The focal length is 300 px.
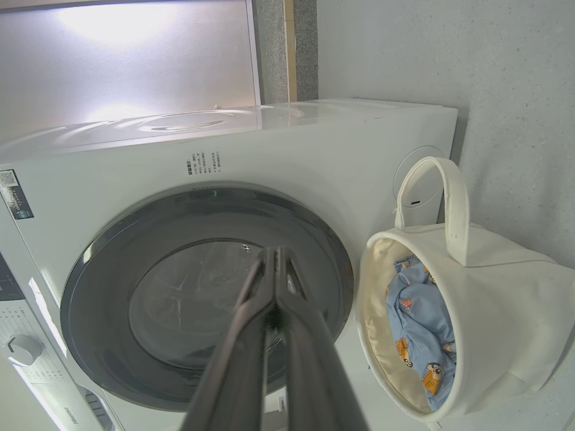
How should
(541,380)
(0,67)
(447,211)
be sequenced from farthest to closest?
(0,67) > (541,380) > (447,211)

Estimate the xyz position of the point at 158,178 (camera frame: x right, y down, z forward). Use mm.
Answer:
(-176, -51, 393)

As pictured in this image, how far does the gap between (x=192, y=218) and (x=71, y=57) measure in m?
1.10

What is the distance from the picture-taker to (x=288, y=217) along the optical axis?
429mm

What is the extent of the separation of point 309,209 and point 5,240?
0.43 m

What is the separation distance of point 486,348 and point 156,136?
50.3cm

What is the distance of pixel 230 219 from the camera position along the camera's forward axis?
41.4cm

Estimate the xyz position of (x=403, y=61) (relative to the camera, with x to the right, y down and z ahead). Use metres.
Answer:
(0.254, -0.337, 0.643)

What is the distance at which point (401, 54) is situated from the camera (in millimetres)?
647

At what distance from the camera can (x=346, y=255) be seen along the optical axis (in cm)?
49.0

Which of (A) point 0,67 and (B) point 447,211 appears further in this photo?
(A) point 0,67

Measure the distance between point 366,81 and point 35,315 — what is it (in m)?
0.86

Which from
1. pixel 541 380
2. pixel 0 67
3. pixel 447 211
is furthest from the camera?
pixel 0 67

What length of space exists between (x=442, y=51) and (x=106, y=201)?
24.45 inches

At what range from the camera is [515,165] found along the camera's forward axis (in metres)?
0.44

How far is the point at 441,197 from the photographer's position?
0.55m

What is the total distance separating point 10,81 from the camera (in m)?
0.99

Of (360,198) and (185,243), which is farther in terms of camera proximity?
(360,198)

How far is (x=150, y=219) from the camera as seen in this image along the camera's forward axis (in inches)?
14.58

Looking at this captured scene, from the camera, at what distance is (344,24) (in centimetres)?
83.6

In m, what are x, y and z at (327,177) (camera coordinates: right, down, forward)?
(0.062, -0.060, 0.465)

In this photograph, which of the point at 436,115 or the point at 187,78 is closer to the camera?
the point at 436,115

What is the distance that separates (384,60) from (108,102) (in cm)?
102.5
